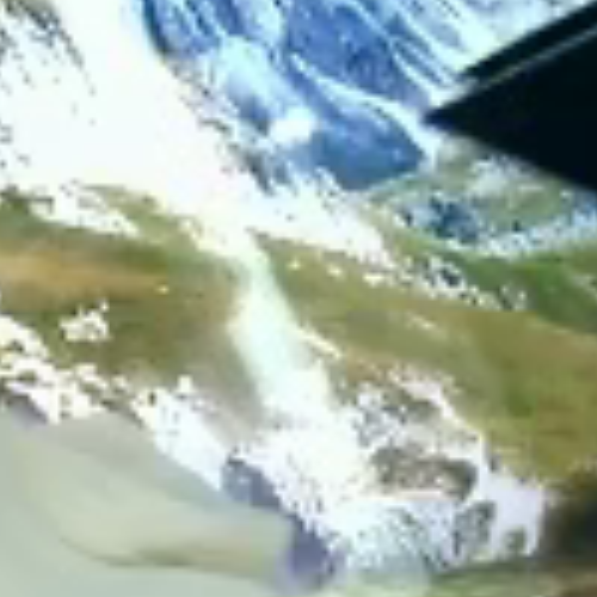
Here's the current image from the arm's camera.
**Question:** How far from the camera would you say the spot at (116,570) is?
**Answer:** 40.3 centimeters

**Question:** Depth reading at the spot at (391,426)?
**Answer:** 48.7 centimeters

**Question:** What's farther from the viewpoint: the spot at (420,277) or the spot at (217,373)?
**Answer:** The spot at (420,277)

